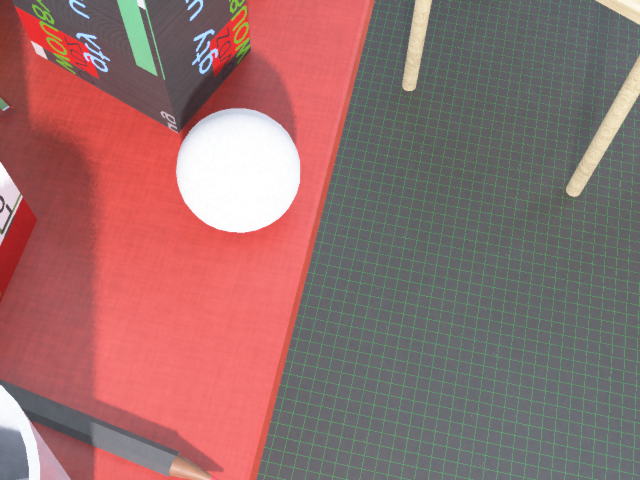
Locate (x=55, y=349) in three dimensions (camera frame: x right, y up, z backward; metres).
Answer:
(-0.118, -0.049, -0.353)

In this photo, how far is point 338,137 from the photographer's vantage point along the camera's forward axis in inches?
16.75

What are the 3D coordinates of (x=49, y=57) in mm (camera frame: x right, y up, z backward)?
(-145, 98, -423)

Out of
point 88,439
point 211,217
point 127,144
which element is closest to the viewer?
point 88,439

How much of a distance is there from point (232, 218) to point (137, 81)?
93mm

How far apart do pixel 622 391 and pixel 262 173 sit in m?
1.124

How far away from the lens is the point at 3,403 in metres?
0.230

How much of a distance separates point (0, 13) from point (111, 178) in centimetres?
13.1

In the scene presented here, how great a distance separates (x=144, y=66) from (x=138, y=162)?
5.3 cm

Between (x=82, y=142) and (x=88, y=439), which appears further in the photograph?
(x=82, y=142)

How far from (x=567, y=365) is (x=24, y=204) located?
1.119 m

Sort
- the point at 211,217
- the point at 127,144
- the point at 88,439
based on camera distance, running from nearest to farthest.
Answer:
the point at 88,439 → the point at 211,217 → the point at 127,144

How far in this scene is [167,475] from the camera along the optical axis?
12.70 inches

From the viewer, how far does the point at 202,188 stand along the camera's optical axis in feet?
1.115

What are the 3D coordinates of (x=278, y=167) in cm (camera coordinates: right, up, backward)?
(-1.8, 3.1, -34.2)

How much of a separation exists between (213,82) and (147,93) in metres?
0.038

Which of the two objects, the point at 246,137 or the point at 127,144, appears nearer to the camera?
the point at 246,137

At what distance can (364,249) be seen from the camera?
1.410 metres

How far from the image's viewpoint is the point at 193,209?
1.159 feet

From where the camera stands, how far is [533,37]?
1.636 meters

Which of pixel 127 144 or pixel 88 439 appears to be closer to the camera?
pixel 88 439

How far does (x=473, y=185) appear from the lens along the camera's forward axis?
1472 mm

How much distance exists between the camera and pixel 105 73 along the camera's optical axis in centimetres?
39.8
